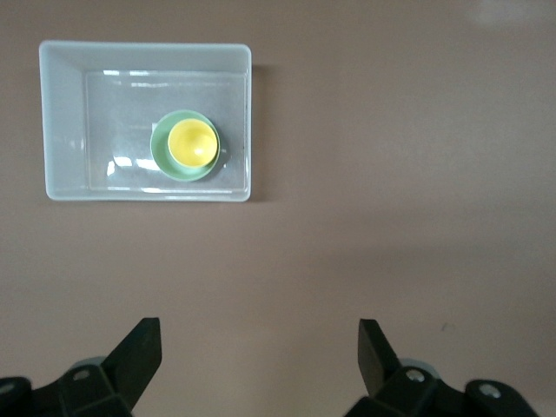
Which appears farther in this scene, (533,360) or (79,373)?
(533,360)

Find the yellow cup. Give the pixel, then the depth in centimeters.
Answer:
(192, 142), 59.4 centimeters

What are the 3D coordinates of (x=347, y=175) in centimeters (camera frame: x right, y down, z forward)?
(12.6, -6.8, 63.1)

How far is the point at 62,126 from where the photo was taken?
21.85 inches

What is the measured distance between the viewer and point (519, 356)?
672 millimetres

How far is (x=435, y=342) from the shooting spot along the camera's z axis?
2.176ft

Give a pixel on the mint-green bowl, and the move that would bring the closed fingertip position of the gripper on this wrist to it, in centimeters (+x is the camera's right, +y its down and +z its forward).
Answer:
(162,156), offset (-20.1, -16.1, 43.3)

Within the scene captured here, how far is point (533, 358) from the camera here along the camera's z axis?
0.673m

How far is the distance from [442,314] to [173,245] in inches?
21.26

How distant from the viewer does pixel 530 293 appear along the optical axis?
26.05 inches

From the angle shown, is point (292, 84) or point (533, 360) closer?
point (292, 84)

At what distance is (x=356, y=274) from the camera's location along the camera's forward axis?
0.647 meters

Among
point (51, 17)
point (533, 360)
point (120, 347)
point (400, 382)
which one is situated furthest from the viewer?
point (533, 360)

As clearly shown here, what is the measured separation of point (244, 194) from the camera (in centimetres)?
57.4

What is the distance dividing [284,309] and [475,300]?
37.8 centimetres

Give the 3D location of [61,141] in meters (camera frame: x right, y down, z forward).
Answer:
(-0.363, -0.117, 0.551)

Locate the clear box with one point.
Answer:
(61, 122)

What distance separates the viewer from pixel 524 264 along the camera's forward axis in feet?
2.154

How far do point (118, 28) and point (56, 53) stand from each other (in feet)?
0.416

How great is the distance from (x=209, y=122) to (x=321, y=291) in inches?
14.63
